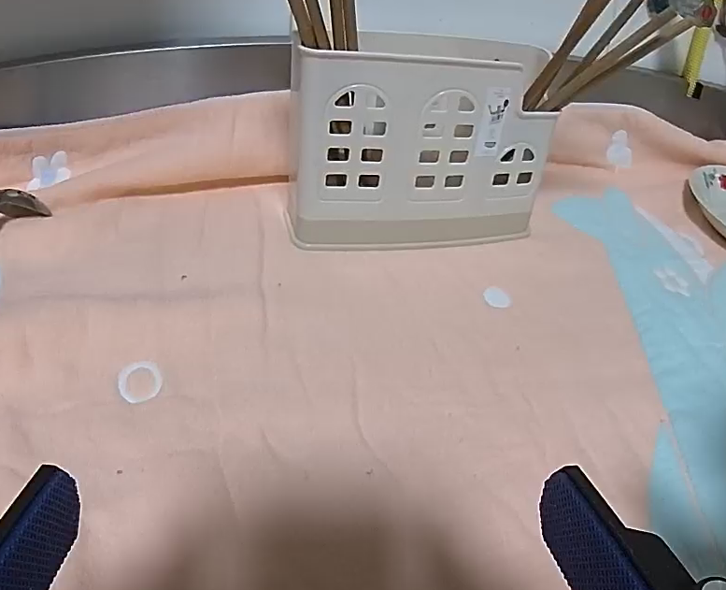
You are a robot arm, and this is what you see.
Question: Compare the depth of the surface at [269, 174] and the cream utensil holder at [420, 149]. Which is farther?
Answer: Looks like the surface at [269, 174].

Question: What is the Euclidean distance between the surface at [473, 93] and the surface at [32, 179] in millimetres?
Answer: Straight line: 359 mm.

